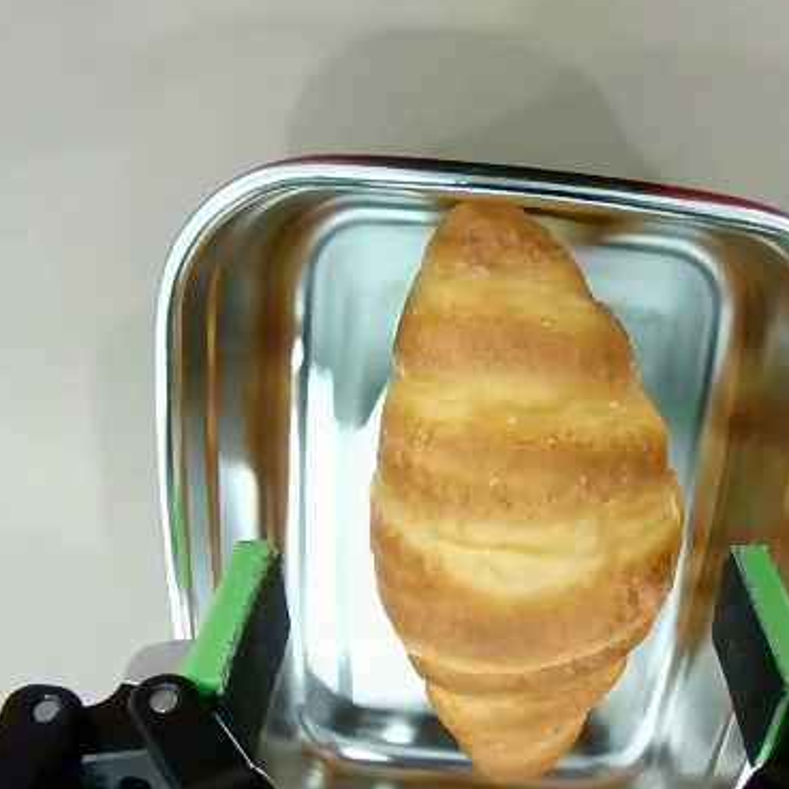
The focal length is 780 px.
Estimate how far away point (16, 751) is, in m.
0.071
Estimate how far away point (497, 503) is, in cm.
13.8
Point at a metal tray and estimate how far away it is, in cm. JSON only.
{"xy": [227, 443], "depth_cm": 15.6}
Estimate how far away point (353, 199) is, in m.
0.168
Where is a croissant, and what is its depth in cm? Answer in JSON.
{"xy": [516, 488], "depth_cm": 13.8}
